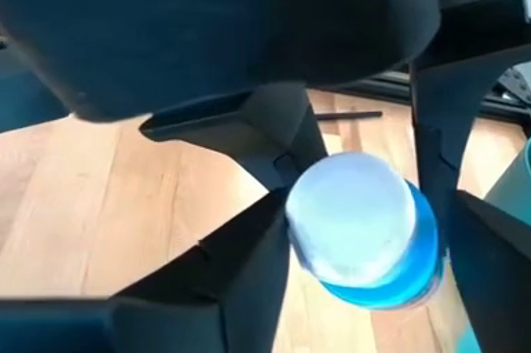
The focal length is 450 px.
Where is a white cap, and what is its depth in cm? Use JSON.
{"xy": [351, 208], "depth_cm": 8.9}
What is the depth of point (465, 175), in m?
0.447
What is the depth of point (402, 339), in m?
0.312
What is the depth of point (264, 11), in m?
0.044
